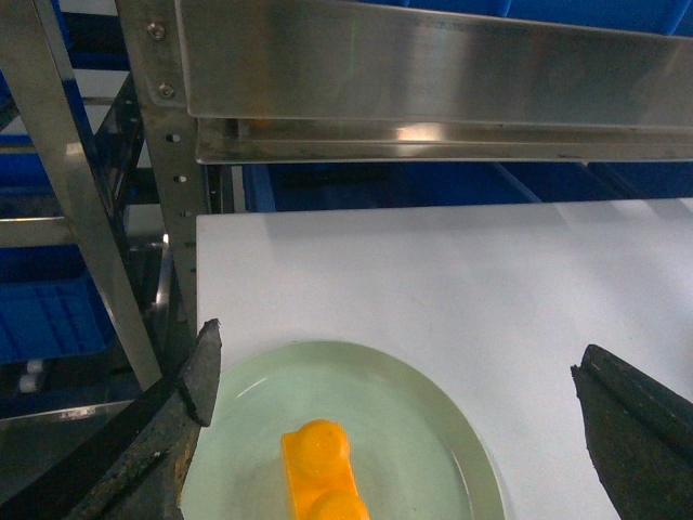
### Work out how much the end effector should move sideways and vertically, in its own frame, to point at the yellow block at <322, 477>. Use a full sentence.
In gripper coordinates, pointing the fingers straight at the yellow block at <322, 477> calls for a shift of 2.5 centimetres to the left and 10.7 centimetres down.

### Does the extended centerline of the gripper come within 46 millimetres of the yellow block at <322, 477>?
No.

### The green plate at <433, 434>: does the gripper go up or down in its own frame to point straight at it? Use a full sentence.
To aim directly at the green plate at <433, 434>, the end effector must shift, in its own frame, down.

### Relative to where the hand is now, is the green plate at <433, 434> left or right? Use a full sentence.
Relative to the gripper, the green plate at <433, 434> is on the right.

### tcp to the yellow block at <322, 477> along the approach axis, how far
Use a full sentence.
Projected onto the approach axis, the distance from the fingertips to the yellow block at <322, 477> comes to 4.5 centimetres.

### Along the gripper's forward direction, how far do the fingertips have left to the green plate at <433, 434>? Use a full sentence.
Along the gripper's pointing direction, the green plate at <433, 434> lies ahead of the fingertips by 10.1 centimetres.

